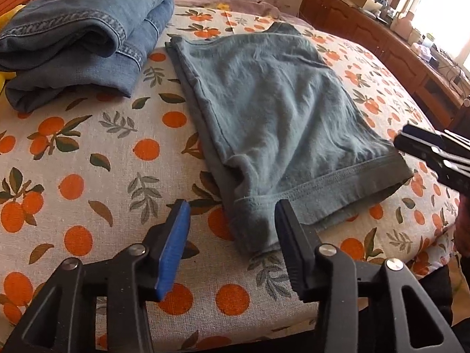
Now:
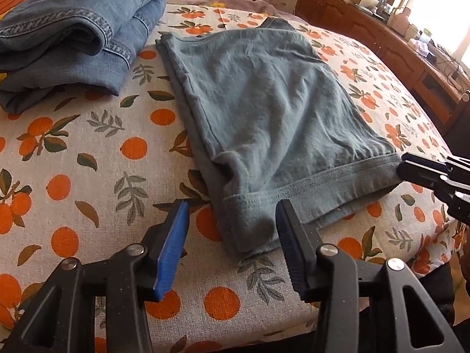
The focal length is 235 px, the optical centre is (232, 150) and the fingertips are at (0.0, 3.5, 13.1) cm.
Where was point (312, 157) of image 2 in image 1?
[315, 162]
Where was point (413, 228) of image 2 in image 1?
[413, 230]
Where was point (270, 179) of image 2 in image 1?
[277, 183]
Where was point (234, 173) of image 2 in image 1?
[244, 176]
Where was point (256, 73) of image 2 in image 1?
[264, 78]
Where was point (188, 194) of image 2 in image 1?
[201, 194]
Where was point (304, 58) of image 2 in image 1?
[310, 64]
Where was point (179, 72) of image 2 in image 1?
[189, 75]
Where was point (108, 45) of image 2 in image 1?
[121, 47]
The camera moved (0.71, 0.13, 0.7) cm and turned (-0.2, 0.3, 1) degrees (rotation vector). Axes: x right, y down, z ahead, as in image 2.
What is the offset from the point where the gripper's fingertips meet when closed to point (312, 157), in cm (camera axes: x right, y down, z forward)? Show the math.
Match in image 1: (315, 162)
Lens distortion: small
Without the rotation = (315, 162) rotated by (0.2, -0.3, -1) degrees = (314, 160)
Parallax in y = 160 - 157 = 3 px, too small to triangulate
Depth by eye: about 18.0 cm
Right of the camera: about 6.4 cm
Down from the camera: about 0.6 cm
From the fingertips = (right, down, depth) - fingertips = (6.4, 0.6, 18.0) - (0.0, 3.5, 13.1) = (6.4, -2.9, 4.9) cm
Between the fingers? no
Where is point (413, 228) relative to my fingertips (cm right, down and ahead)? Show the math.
Match in image 1: (413, 230)
Lens distortion: too large to triangulate
Depth by eye: about 17.6 cm
Right of the camera: about 18.4 cm
Down from the camera: about 7.9 cm
From the fingertips = (right, down, depth) - fingertips = (18.4, 7.9, 17.6) - (0.0, 3.5, 13.1) = (18.4, 4.4, 4.5) cm
Between the fingers? no
